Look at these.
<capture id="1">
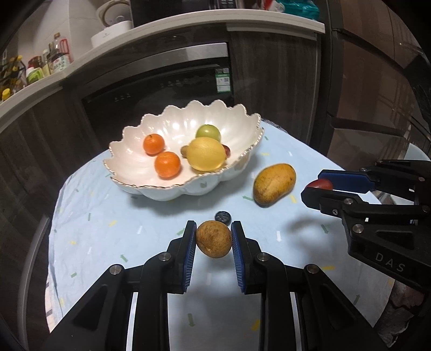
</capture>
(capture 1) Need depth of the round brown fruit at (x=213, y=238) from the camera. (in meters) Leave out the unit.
0.106

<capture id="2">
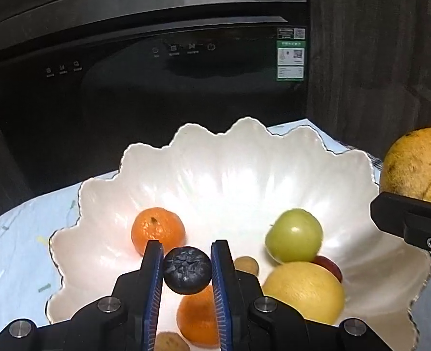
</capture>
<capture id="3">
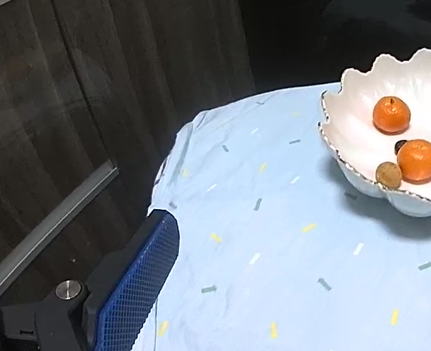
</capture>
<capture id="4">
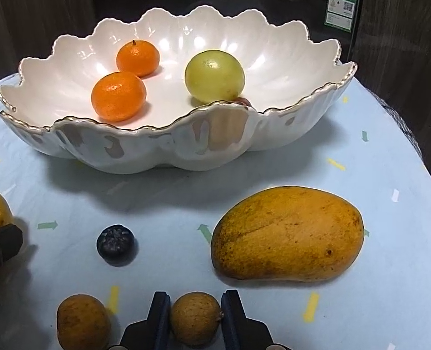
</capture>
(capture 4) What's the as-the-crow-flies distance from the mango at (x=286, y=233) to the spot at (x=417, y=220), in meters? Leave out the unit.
0.117

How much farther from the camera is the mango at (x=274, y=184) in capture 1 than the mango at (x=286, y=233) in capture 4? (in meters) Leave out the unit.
0.094

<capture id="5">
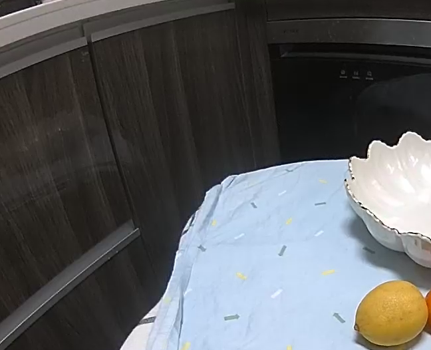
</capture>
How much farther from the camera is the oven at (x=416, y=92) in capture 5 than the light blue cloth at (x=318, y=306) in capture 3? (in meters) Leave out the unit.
0.400

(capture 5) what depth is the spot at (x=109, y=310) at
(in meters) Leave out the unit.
0.692

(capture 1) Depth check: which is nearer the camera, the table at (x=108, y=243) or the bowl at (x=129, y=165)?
table

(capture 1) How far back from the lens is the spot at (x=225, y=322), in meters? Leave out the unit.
0.122

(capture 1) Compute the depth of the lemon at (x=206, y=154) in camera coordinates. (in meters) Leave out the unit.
0.244

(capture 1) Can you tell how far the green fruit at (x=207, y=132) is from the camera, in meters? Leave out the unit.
0.289

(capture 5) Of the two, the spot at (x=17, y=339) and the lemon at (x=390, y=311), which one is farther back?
spot at (x=17, y=339)

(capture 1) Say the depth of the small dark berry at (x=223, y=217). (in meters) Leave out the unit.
0.206

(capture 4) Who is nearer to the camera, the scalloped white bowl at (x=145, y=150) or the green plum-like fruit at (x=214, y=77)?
scalloped white bowl

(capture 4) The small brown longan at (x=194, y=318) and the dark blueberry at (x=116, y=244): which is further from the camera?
dark blueberry

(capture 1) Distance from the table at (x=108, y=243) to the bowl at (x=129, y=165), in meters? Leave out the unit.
0.153

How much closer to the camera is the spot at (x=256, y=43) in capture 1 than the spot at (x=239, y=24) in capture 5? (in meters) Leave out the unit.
0.482

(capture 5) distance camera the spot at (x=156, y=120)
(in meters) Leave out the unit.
0.728

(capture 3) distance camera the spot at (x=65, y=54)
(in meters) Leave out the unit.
0.521

